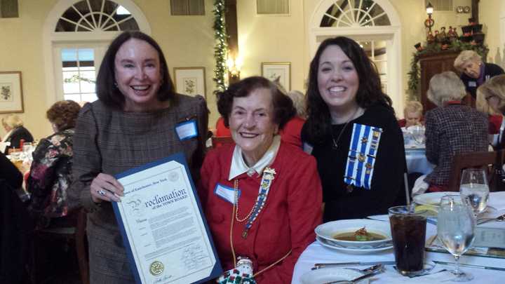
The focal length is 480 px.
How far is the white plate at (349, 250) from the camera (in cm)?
131.7
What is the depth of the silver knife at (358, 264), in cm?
124.5
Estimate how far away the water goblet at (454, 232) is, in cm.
112.6
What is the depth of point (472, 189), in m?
1.554
